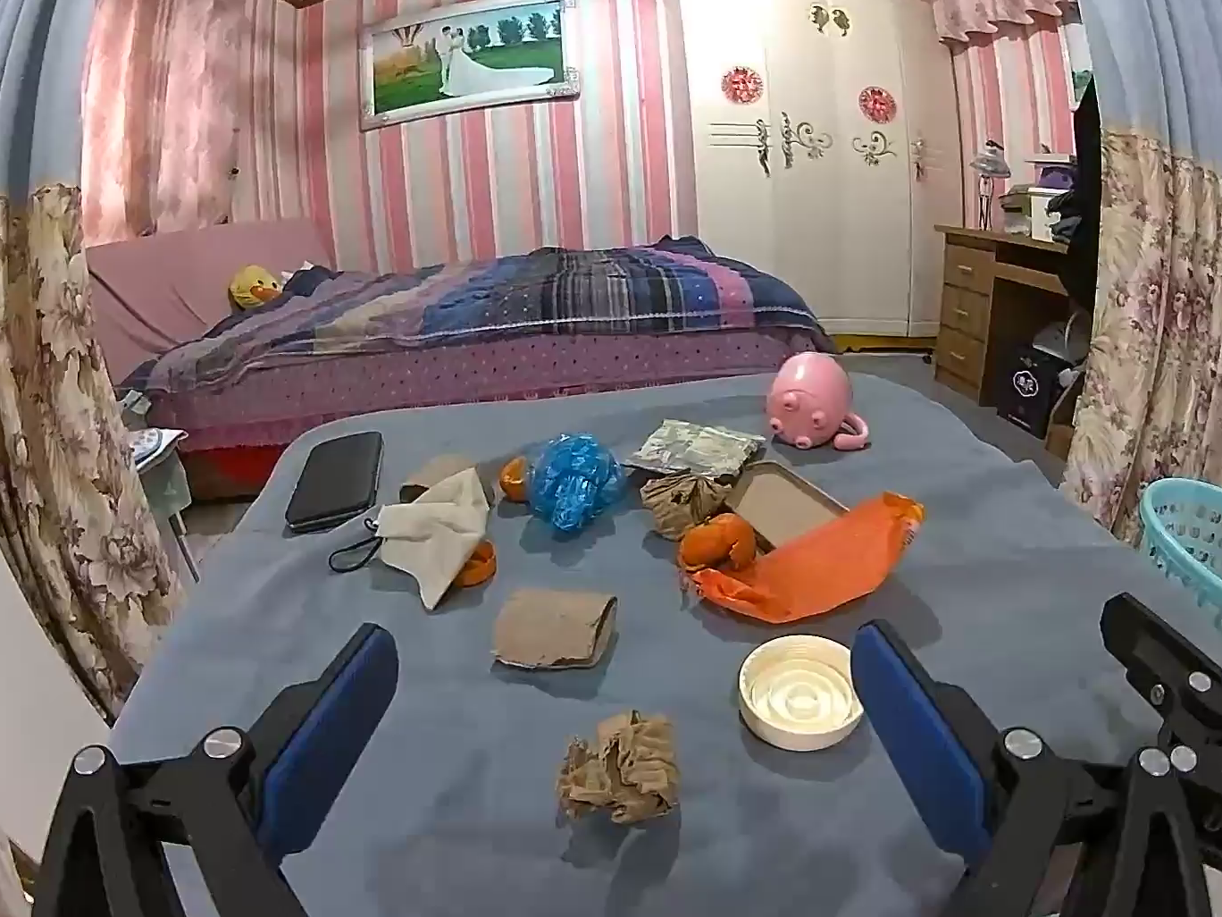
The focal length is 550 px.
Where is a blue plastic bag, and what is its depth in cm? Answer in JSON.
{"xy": [577, 483], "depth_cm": 37.4}
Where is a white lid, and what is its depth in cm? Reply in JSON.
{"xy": [798, 690], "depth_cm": 23.7}
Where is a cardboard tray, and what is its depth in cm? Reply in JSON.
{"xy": [787, 500], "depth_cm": 40.0}
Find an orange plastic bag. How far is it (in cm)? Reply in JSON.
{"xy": [809, 567], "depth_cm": 30.4}
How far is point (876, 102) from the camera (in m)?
2.185
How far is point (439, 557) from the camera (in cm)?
33.1
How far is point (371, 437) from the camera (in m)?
0.519
